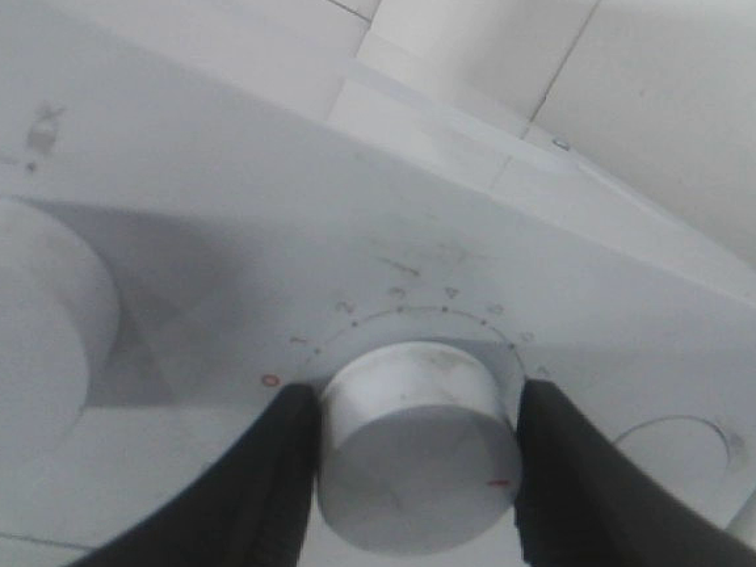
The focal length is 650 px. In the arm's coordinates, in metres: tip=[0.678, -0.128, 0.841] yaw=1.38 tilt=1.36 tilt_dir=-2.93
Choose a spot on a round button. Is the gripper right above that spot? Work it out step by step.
Round button: at (675, 448)
Spot straight below the gripper: (412, 434)
Error right in the picture ≈ 0.008 m
Error up in the picture ≈ 0.009 m, ignoring height (the point only appears below the landing spot because of the viewpoint)
Picture right, in the arm's axes = (cos(yaw), sin(yaw)) = (cos(1.38), sin(1.38)) = (0.190, 0.982)
Picture up, in the arm's axes = (-sin(yaw), cos(yaw)) = (-0.982, 0.190)
Move = error right * picture right + error up * picture up = 0.008 * (0.190, 0.982) + 0.009 * (-0.982, 0.190) = (-0.007, 0.010) m
Goal = tip + move = (0.678, -0.128) + (-0.007, 0.010) = (0.671, -0.118) m
Length of the move = sqrt((-0.007)^2 + 0.010^2) = 0.012 m
Lined up (within 0.02 m)? 0.012 < 0.02, so yes
